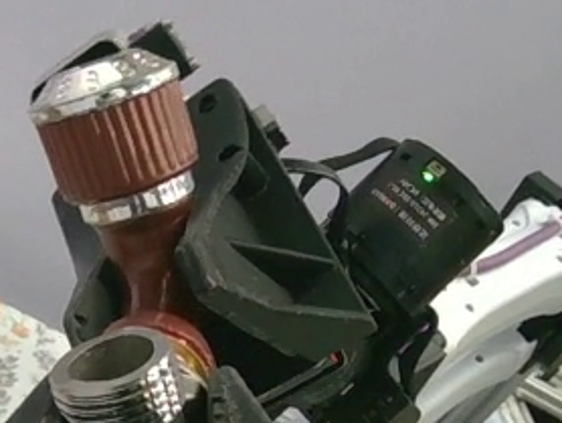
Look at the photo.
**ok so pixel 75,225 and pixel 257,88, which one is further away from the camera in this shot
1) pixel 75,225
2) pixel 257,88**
2)

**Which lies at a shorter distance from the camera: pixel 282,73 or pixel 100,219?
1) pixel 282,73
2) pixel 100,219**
2)

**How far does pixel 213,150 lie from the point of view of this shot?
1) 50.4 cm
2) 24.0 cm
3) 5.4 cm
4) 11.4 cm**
2)

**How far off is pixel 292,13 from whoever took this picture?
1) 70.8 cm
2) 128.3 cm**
1)

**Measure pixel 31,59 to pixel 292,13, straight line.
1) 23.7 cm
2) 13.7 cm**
1)

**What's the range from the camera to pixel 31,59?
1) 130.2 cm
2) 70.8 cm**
2)

